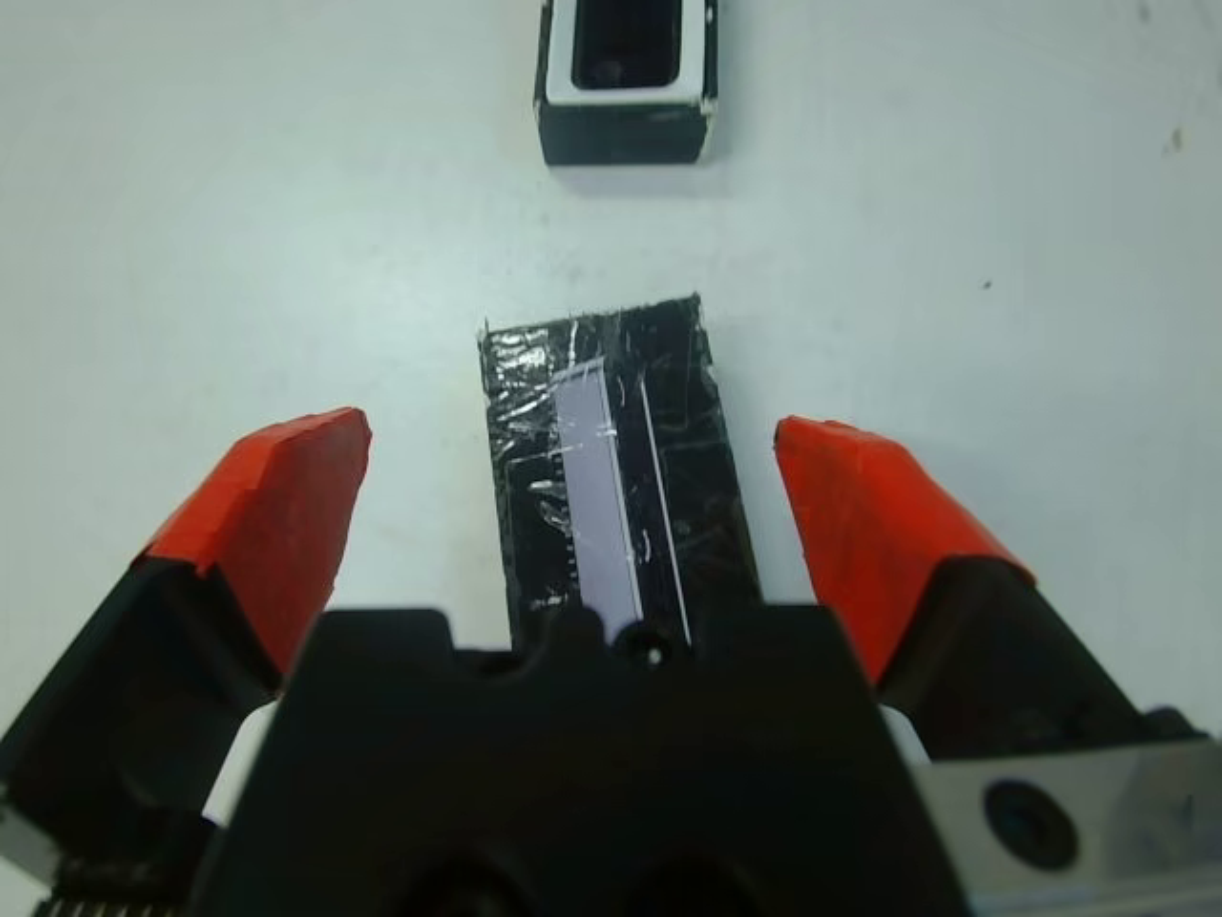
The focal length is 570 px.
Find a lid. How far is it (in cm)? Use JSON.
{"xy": [606, 449], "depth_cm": 13.6}
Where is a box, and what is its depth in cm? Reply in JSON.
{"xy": [627, 79], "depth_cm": 15.4}
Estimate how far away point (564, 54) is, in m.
0.156
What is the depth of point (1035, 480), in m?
0.144
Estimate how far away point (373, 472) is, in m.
0.164
